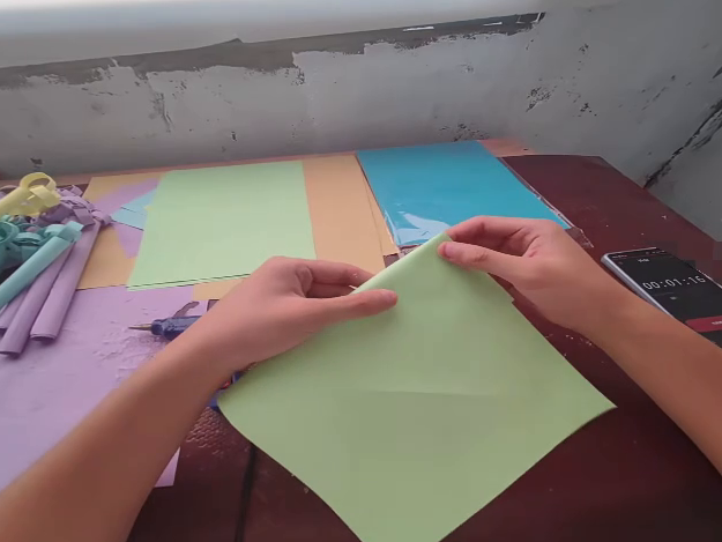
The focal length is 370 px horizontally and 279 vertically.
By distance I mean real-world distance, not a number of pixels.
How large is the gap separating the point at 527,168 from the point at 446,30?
0.910ft

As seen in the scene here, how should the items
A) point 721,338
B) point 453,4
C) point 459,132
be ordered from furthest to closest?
point 459,132, point 453,4, point 721,338

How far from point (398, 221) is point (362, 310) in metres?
0.261

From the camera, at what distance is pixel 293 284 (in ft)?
0.767

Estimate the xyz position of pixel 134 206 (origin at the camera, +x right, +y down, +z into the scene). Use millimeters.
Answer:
(-324, -122, 498)

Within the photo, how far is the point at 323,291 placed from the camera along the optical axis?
0.848ft

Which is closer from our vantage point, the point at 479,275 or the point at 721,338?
the point at 479,275

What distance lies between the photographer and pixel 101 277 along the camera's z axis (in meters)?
0.407

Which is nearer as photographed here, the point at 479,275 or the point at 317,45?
the point at 479,275

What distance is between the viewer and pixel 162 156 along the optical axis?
0.617m

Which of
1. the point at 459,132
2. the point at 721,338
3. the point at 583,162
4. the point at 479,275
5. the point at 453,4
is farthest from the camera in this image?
the point at 459,132

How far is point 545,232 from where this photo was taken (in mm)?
258

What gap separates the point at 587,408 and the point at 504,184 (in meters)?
0.395

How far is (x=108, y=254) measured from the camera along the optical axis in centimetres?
43.2

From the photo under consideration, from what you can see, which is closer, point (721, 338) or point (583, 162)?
point (721, 338)

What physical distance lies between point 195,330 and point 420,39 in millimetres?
594

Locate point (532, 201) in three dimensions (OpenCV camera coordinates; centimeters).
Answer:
(22.3, -12.1, 49.6)

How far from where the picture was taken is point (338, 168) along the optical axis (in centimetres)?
55.7

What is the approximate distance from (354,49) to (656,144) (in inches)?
27.26

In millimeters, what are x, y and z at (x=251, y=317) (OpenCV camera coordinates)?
(-64, 35, 207)

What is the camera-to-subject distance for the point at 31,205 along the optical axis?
1.386ft

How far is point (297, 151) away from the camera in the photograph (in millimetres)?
645

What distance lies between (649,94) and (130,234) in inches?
35.95
